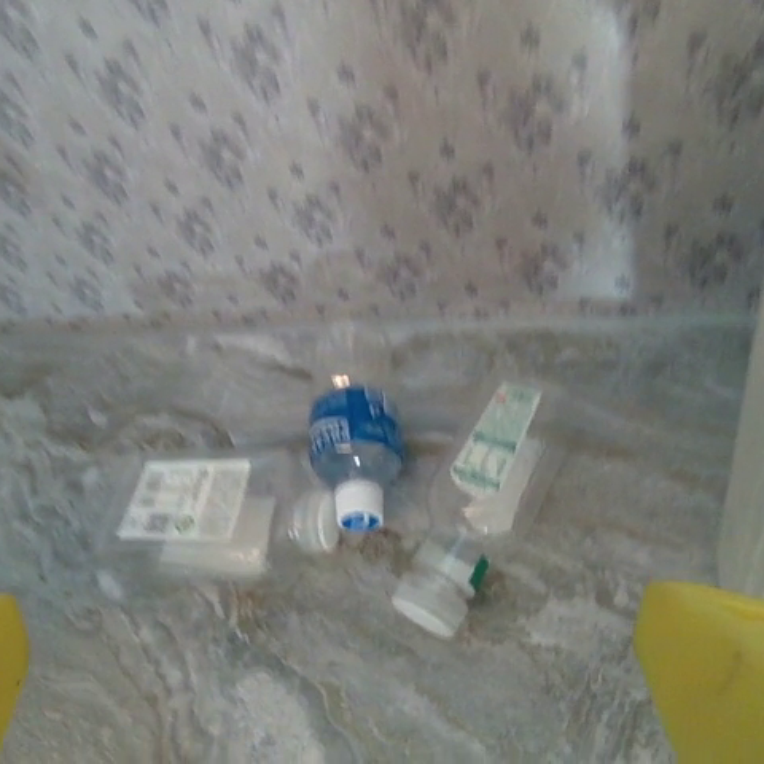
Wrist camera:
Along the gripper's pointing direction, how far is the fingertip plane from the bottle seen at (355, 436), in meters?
around 0.279 meters
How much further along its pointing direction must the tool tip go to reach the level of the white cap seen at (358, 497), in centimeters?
around 25.3 centimeters
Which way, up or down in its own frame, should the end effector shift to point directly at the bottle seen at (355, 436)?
down
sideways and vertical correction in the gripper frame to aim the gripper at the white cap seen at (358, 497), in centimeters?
2.2 centimeters to the right and 15.9 centimeters down
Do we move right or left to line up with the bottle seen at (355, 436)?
right
